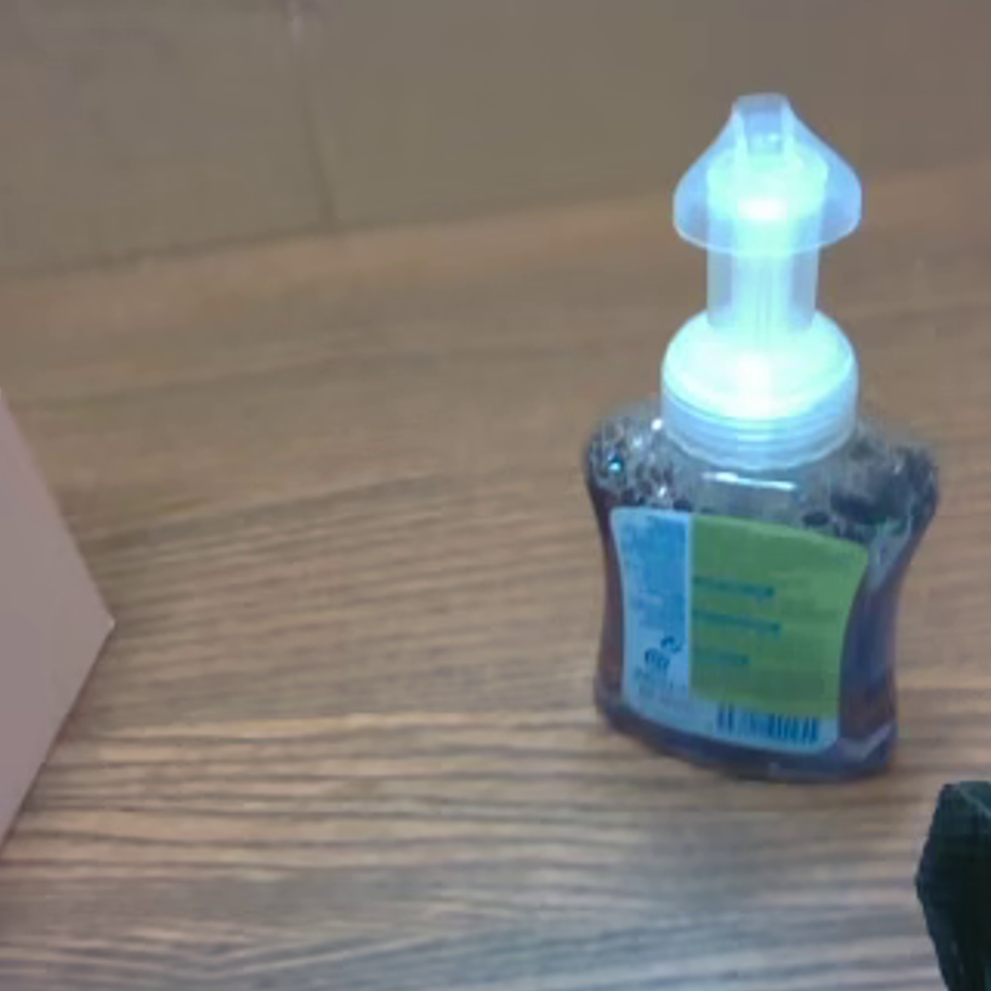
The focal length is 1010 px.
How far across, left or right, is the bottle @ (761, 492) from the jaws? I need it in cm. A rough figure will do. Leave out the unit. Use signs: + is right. +7
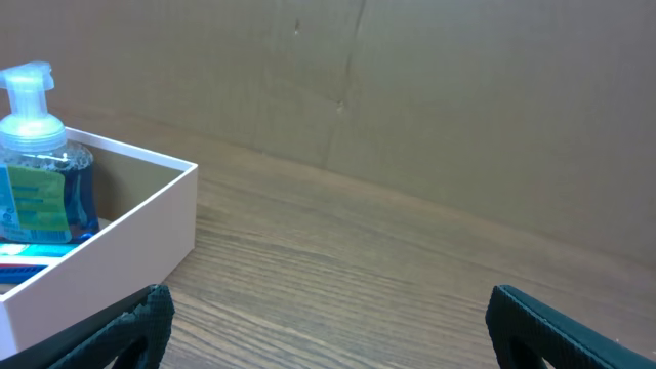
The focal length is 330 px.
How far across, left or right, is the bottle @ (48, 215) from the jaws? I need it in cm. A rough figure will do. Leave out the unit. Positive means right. -25
